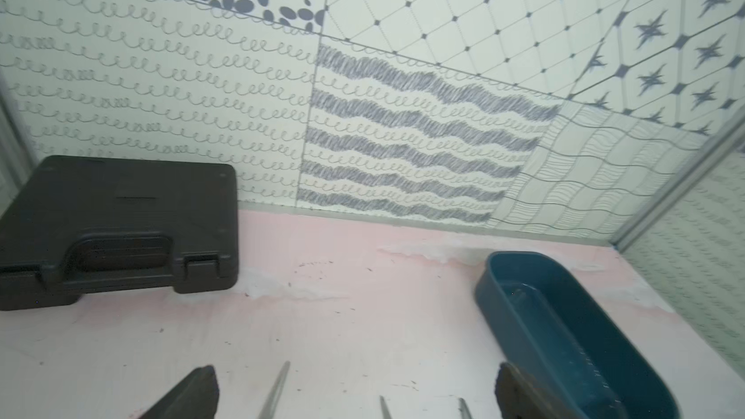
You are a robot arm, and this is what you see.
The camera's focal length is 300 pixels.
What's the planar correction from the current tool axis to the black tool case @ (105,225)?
Left 28.1 centimeters / down 7.5 centimeters
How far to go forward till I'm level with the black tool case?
About 23.2 centimeters
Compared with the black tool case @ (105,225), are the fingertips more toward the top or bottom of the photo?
Bottom
